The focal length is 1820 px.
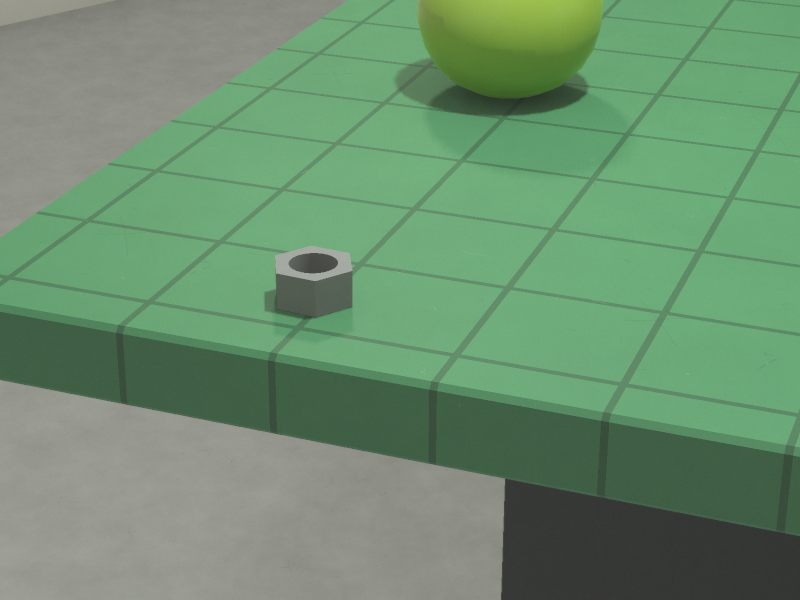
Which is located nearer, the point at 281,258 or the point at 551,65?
the point at 281,258

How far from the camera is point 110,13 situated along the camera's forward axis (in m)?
3.397

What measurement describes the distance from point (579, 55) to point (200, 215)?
0.198m

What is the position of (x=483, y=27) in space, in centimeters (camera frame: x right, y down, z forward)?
(3.5, -11.6, 77.2)

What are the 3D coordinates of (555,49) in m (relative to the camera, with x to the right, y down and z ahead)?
(0.066, -0.107, 0.778)

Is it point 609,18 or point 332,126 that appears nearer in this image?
point 332,126

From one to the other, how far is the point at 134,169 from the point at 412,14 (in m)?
0.248

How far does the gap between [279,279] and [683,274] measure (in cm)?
14.5

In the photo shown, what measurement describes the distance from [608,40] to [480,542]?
950 millimetres

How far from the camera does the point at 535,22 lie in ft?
2.525

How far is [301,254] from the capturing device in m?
0.625

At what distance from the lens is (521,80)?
2.579 feet

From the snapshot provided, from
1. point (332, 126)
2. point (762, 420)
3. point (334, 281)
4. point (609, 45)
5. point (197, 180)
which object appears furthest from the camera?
point (609, 45)

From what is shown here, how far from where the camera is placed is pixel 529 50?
775mm

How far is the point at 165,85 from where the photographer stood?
302.0cm

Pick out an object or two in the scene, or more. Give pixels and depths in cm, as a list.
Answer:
- nut (313, 281): 60.5 cm

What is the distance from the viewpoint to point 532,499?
57.76 inches

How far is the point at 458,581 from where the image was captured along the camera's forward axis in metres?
1.711
